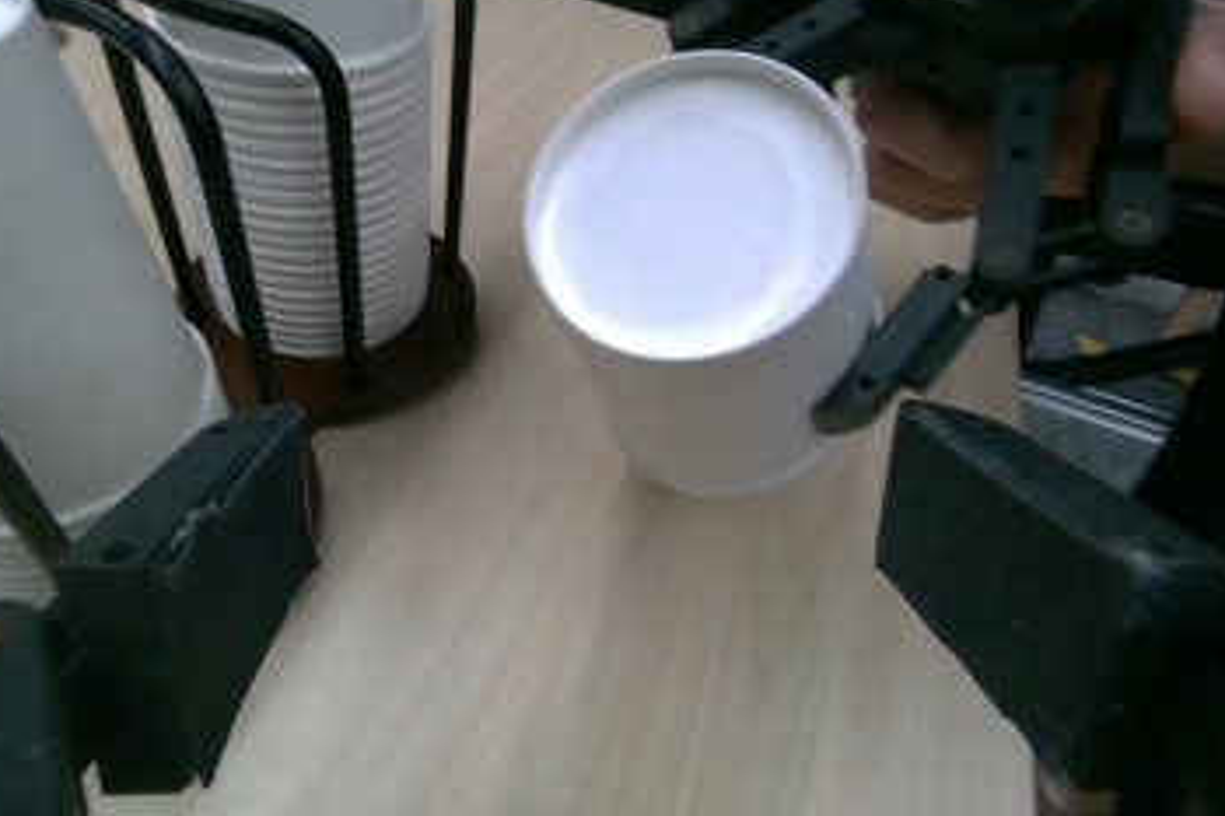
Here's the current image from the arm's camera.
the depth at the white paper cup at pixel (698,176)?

~12.5 cm

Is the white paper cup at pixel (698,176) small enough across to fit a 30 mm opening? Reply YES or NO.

NO

